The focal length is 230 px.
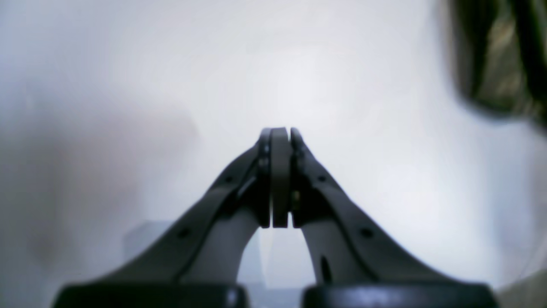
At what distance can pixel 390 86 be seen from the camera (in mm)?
160

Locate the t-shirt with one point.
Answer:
(501,56)

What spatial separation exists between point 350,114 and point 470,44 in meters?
0.10

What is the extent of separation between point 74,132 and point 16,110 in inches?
1.58

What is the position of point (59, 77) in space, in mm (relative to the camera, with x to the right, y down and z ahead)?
(-136, -49, 150)

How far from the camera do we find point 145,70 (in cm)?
15.2

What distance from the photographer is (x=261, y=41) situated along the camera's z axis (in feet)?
0.51

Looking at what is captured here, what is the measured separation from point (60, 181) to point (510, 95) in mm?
307

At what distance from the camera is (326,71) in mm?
159

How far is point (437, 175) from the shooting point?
16.0 cm

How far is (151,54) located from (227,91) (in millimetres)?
54

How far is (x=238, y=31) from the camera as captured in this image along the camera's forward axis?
6.06 inches

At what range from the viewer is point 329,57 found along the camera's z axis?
6.27 inches

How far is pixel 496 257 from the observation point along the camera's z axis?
0.16m

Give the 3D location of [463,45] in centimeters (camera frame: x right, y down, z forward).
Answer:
(13.3, -7.6, 16.0)
